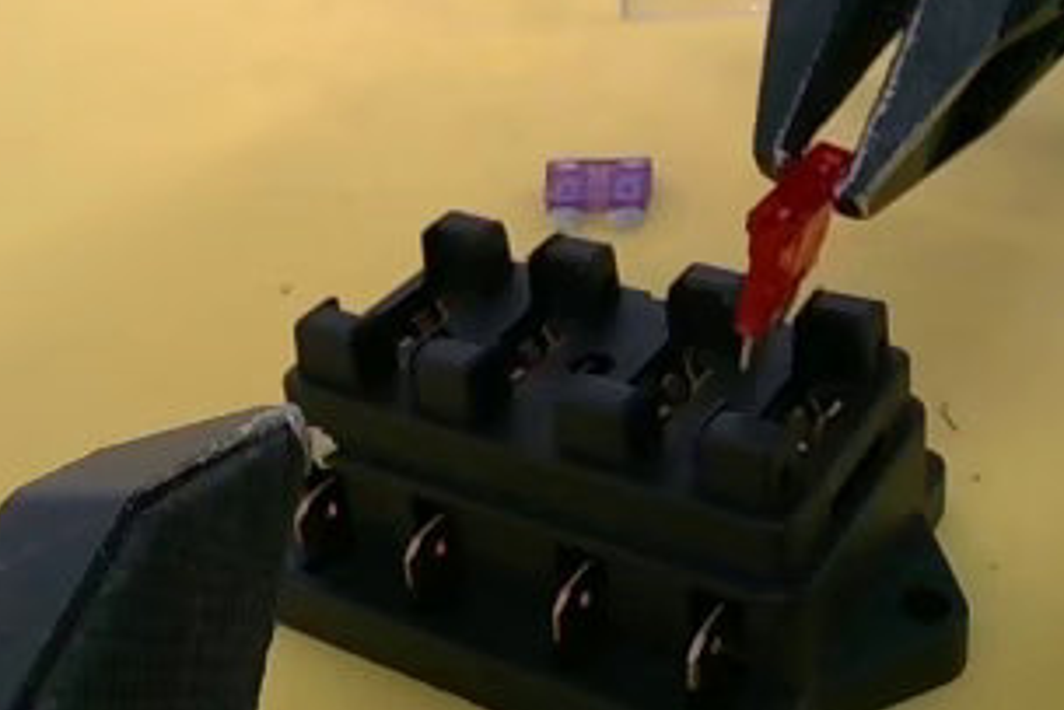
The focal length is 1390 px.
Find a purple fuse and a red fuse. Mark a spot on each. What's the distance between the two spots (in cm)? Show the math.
Purple fuse: pixel (579, 187), depth ≈ 24.5 cm
Red fuse: pixel (789, 225), depth ≈ 13.1 cm
Offset across the image ≈ 2.9 cm
Depth offset = 24.5 - 13.1 = 11.4 cm
Distance = sqrt(offset across the image^2 + depth offset^2) = sqrt(2.9^2 + 11.4^2) = 11.8 cm
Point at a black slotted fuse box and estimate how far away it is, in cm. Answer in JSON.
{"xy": [656, 547], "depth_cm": 13.7}
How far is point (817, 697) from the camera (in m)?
0.138
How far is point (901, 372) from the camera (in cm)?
14.5
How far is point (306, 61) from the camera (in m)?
0.318
